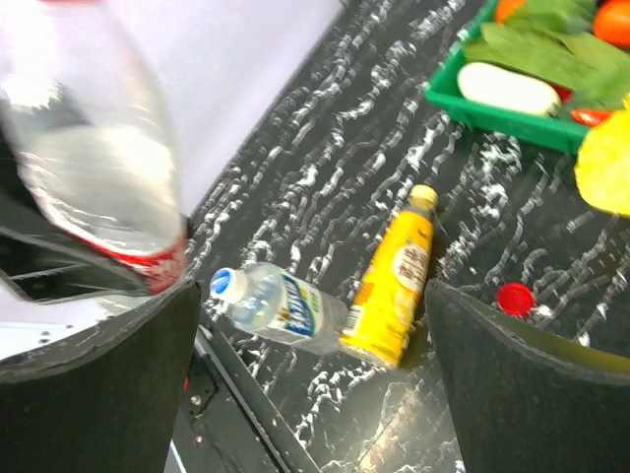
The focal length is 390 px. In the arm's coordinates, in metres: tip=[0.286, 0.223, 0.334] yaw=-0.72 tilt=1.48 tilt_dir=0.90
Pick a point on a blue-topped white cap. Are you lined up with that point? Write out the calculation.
Blue-topped white cap: pixel (228, 285)
Going straight down, the gripper lands at: (498, 413)
Gap right in the image ≈ -0.167 m
Gap up in the image ≈ 0.097 m
Image right, in the arm's axes = (cos(yaw), sin(yaw)) = (cos(-0.72), sin(-0.72)) = (0.752, -0.659)
Image up, in the arm's axes = (-sin(yaw), cos(yaw)) = (0.659, 0.752)
Move = gap right * image right + gap up * image up = -0.167 * (0.752, -0.659) + 0.097 * (0.659, 0.752) = (-0.062, 0.183) m
Target = tip + move = (0.286, 0.223) + (-0.062, 0.183) = (0.224, 0.406) m
Distance to move = sqrt((-0.062)^2 + 0.183^2) = 0.193 m
Lined up (within 0.02 m)? 0.193 >= 0.02, so no
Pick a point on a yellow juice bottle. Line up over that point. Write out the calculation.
Yellow juice bottle: pixel (379, 322)
Going straight down, the gripper lands at: (498, 413)
Gap right in the image ≈ -0.082 m
Gap up in the image ≈ 0.088 m
Image right, in the arm's axes = (cos(yaw), sin(yaw)) = (cos(-0.72), sin(-0.72)) = (0.752, -0.659)
Image up, in the arm's axes = (-sin(yaw), cos(yaw)) = (0.659, 0.752)
Move = gap right * image right + gap up * image up = -0.082 * (0.752, -0.659) + 0.088 * (0.659, 0.752) = (-0.004, 0.120) m
Target = tip + move = (0.286, 0.223) + (-0.004, 0.120) = (0.282, 0.343) m
Distance to move = sqrt((-0.004)^2 + 0.120^2) = 0.120 m
Lined up before moving (within 0.02 m)? 0.120 >= 0.02, so no
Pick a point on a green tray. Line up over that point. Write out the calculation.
Green tray: pixel (558, 135)
Going straight down, the gripper lands at: (498, 413)
Gap right in the image ≈ 0.139 m
Gap up in the image ≈ 0.245 m
Image right, in the arm's axes = (cos(yaw), sin(yaw)) = (cos(-0.72), sin(-0.72)) = (0.752, -0.659)
Image up, in the arm's axes = (-sin(yaw), cos(yaw)) = (0.659, 0.752)
Move = gap right * image right + gap up * image up = 0.139 * (0.752, -0.659) + 0.245 * (0.659, 0.752) = (0.266, 0.093) m
Target = tip + move = (0.286, 0.223) + (0.266, 0.093) = (0.552, 0.316) m
Distance to move = sqrt(0.266^2 + 0.093^2) = 0.282 m
Lined up before moving (within 0.02 m)? 0.282 >= 0.02, so no
